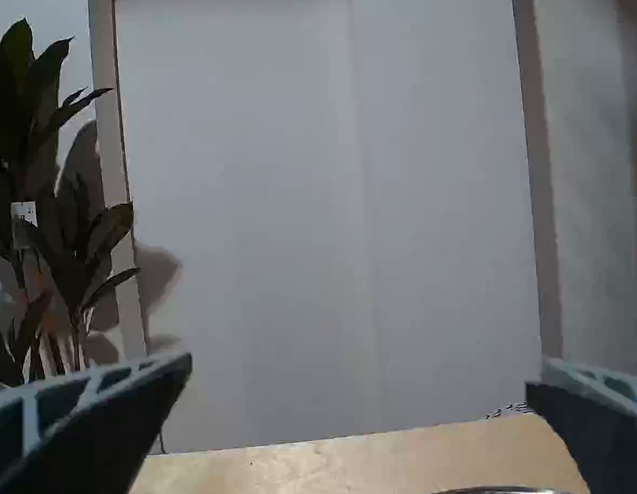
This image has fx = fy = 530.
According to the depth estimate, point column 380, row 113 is 1.56 meters from the camera.
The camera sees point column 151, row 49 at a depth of 1.73 meters.
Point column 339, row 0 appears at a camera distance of 1.70 meters.
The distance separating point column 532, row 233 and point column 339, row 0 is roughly 0.99 meters.
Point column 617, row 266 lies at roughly 1.78 meters from the camera.
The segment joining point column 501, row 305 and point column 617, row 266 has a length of 0.54 meters.
